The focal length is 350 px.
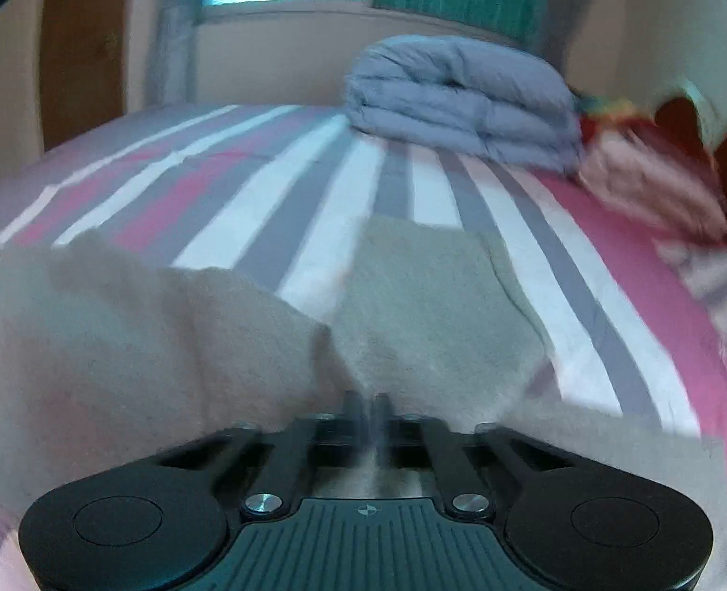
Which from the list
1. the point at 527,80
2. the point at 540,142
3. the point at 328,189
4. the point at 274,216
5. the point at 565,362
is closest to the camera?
the point at 565,362

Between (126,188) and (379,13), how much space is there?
4.623ft

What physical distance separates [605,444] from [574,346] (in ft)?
0.320

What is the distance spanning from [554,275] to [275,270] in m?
0.258

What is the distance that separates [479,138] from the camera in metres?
0.663

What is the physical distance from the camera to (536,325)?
22.7cm

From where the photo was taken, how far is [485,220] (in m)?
0.376

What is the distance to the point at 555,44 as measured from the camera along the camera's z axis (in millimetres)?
1079

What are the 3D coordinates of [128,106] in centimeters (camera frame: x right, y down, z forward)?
(-123.0, -101.1, 135.1)

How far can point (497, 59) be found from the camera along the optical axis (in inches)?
22.21

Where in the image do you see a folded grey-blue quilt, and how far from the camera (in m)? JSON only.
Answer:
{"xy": [462, 102], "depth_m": 0.636}

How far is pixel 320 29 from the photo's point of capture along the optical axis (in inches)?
47.44

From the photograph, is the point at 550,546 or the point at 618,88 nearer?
the point at 550,546

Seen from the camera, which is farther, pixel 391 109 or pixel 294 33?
pixel 294 33

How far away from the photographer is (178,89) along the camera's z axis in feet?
4.110

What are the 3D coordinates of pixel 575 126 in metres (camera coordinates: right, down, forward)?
(0.464, -0.384, 0.617)

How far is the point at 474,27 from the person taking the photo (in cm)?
118.4

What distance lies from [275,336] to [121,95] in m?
1.972
